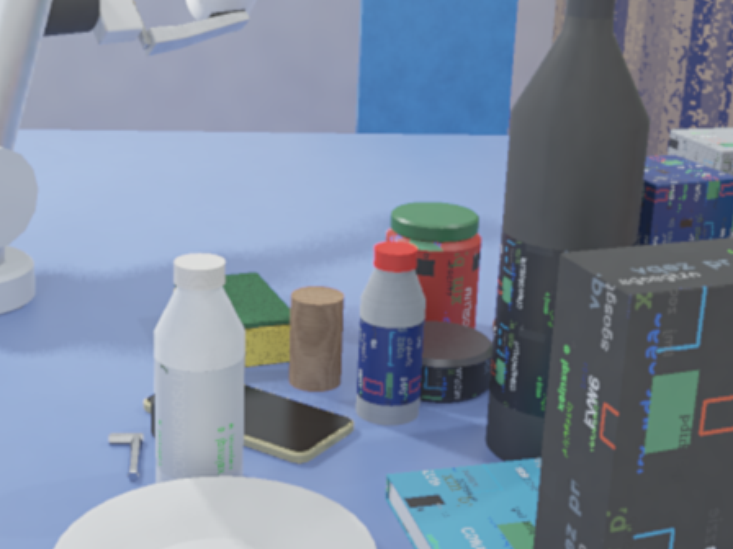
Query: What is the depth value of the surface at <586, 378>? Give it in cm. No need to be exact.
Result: 54 cm
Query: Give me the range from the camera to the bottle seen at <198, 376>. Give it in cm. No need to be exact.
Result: 73 cm
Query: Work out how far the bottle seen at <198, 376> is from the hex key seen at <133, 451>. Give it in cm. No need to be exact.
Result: 11 cm
